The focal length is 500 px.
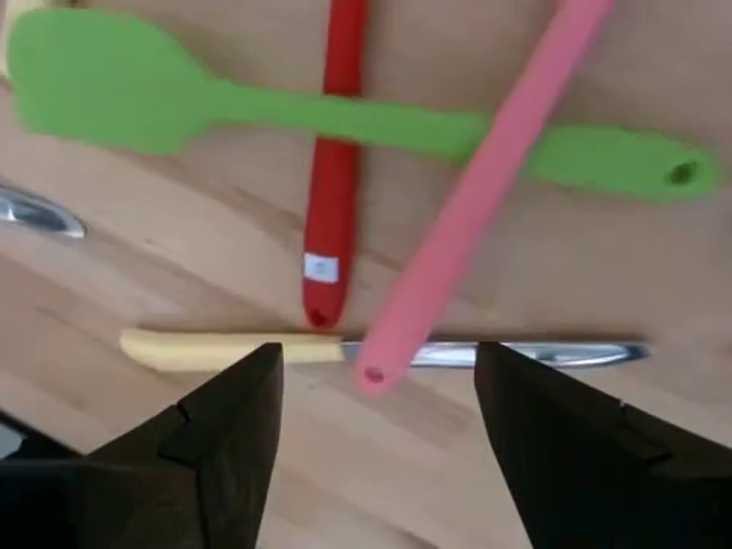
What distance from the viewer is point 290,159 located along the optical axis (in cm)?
17.3

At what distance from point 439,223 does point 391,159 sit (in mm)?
32

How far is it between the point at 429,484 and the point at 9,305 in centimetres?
23.7

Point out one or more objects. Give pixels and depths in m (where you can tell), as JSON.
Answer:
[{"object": "green spatula", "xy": [145, 99], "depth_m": 0.149}, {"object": "red-handled utensil", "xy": [336, 153], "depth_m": 0.158}, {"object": "pink utensil", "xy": [496, 153], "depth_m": 0.137}, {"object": "cream-handled knife", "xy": [238, 349]}]

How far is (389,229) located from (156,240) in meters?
0.102

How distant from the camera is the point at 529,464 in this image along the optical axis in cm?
8.5

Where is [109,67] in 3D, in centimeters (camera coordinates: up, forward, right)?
(6.4, 14.6, -7.9)

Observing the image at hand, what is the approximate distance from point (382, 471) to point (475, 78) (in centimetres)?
18.2

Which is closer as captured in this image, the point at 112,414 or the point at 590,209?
the point at 590,209

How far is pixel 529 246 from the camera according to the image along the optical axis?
0.551ft

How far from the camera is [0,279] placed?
0.244 meters

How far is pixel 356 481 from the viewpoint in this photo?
0.820ft

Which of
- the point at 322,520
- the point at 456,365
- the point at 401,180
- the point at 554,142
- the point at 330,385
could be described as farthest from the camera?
the point at 322,520

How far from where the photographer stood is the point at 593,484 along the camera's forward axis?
0.068 meters

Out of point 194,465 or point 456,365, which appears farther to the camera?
point 456,365

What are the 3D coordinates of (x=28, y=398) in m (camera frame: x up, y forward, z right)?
(-0.078, 0.292, -0.211)

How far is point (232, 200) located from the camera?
18.7 centimetres

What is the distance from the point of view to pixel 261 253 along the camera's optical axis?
0.641 feet
